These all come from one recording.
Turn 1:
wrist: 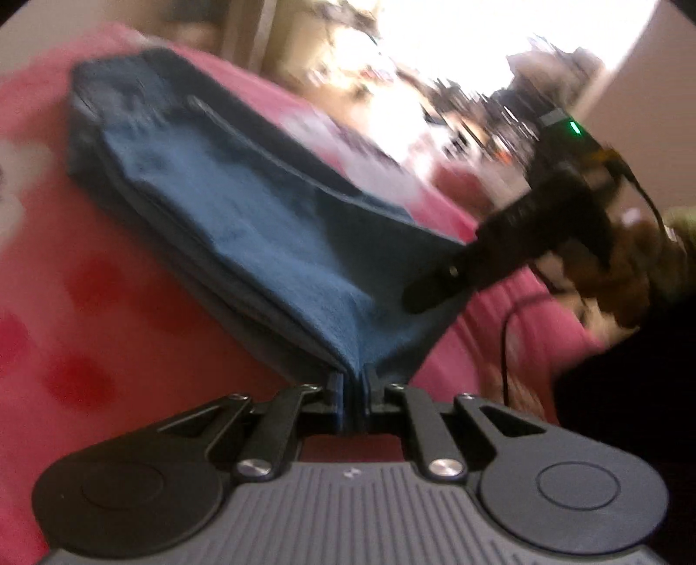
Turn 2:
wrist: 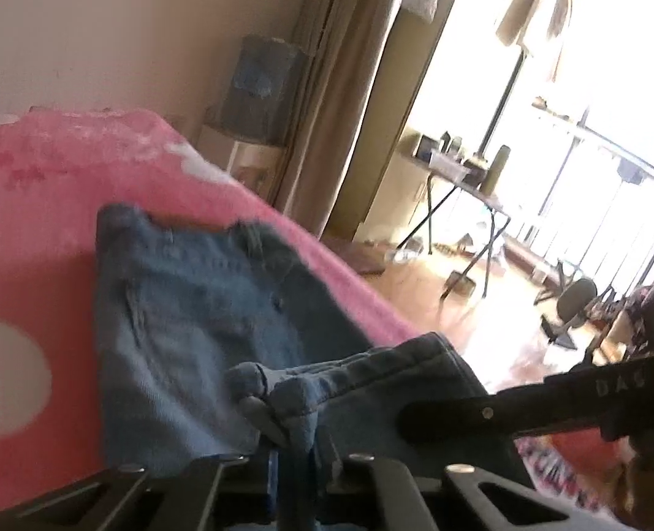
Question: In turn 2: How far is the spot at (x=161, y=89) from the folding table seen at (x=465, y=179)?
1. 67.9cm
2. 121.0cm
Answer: 2

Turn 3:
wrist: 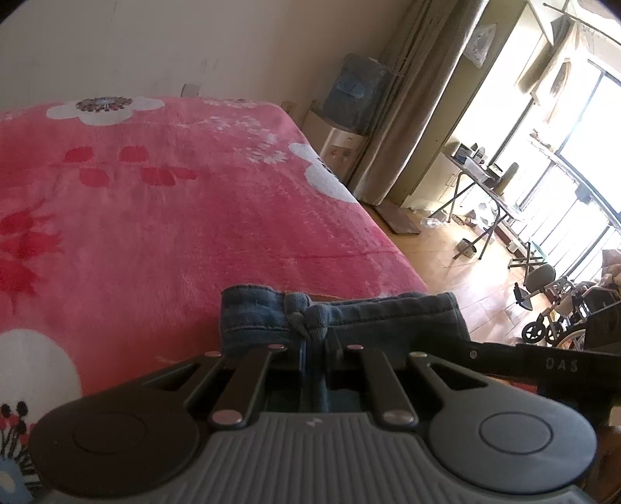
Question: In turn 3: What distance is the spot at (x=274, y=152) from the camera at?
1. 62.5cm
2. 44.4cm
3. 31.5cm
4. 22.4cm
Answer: 2

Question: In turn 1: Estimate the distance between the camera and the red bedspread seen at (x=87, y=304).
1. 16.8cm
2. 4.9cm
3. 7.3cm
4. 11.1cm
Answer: 1

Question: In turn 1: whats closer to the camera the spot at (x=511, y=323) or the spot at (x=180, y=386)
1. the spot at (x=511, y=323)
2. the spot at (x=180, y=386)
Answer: 2

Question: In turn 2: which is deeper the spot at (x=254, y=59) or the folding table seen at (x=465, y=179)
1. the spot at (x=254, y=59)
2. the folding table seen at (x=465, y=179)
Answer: 2

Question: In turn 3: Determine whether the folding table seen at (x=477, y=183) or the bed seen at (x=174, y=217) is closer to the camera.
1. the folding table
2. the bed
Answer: 2

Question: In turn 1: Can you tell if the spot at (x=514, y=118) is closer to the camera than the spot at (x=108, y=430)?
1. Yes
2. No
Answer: 2

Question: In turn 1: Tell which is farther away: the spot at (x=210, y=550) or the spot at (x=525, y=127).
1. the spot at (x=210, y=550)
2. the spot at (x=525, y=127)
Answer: 2

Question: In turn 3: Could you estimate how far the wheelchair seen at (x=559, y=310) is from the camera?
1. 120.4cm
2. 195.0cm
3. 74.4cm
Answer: 1

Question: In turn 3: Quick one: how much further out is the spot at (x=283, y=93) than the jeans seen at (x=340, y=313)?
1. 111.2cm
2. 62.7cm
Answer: 1

